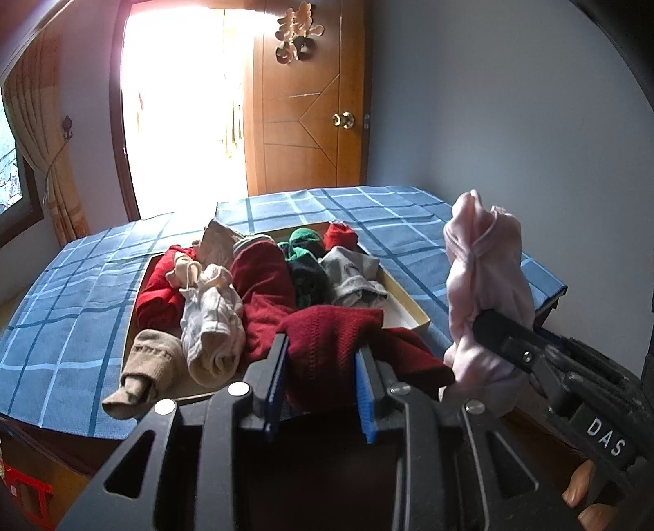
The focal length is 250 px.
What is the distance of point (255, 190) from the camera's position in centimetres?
150.3

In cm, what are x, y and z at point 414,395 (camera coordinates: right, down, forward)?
(3.2, 4.0, 7.5)

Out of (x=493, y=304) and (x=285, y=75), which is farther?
(x=285, y=75)

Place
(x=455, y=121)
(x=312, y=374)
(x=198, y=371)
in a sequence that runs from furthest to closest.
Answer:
(x=455, y=121)
(x=198, y=371)
(x=312, y=374)

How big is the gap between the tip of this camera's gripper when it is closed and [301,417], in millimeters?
94

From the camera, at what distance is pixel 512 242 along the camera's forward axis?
10.2cm

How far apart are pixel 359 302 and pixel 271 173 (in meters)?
1.223

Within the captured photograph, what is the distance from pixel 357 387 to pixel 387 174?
36.27 inches

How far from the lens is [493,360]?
4.00 inches

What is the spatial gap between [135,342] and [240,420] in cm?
18.3

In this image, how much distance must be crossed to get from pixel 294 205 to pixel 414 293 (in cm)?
37.4

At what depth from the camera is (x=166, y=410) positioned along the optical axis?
64mm

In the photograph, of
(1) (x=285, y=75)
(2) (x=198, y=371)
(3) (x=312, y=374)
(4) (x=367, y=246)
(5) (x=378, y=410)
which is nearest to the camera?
(5) (x=378, y=410)

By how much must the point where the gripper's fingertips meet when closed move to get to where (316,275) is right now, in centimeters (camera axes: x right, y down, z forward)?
(-0.3, -3.8, 13.4)

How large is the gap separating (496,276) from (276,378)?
109mm

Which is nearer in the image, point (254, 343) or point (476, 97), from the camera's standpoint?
point (254, 343)

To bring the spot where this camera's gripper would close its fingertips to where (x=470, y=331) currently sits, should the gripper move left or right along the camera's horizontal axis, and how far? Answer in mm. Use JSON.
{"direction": "right", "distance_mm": 81}

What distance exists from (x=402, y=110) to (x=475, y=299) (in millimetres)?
871

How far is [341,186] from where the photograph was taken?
963 mm

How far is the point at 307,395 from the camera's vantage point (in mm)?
102

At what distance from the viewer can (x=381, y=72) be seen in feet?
2.173

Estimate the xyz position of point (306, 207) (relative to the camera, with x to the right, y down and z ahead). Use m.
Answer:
(-0.032, -0.166, 0.560)

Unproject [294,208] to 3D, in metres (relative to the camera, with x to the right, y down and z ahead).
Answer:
(-0.058, -0.164, 0.559)

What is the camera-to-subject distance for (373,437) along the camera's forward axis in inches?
2.60

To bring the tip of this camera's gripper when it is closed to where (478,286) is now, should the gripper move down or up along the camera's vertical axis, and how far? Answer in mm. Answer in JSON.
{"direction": "up", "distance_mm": 32}

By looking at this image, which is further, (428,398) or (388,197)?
(388,197)

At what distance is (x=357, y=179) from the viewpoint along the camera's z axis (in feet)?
2.928
